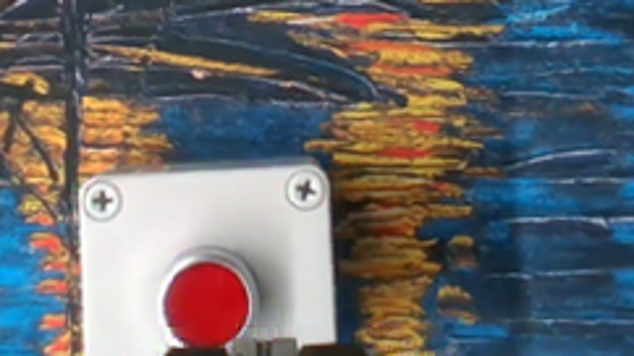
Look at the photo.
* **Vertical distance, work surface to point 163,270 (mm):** 77
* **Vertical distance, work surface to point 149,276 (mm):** 77
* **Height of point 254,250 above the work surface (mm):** 77
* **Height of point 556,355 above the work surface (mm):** 0
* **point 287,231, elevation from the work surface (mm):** 76
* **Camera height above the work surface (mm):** 400
